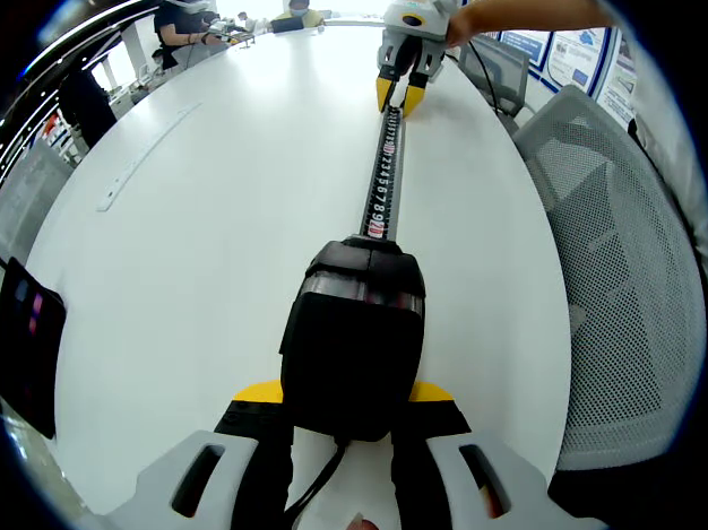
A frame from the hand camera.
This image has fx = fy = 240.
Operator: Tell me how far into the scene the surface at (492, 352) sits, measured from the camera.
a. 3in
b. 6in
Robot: b. 6in
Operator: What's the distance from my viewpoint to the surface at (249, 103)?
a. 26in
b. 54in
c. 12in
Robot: c. 12in
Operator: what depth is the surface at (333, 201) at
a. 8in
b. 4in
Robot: a. 8in
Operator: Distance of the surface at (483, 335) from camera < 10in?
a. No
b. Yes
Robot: b. Yes
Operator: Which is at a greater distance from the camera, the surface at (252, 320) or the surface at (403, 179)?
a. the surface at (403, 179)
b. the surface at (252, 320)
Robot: a. the surface at (403, 179)
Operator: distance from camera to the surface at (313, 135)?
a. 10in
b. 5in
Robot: a. 10in
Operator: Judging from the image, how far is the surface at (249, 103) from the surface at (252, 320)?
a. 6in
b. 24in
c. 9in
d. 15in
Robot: d. 15in
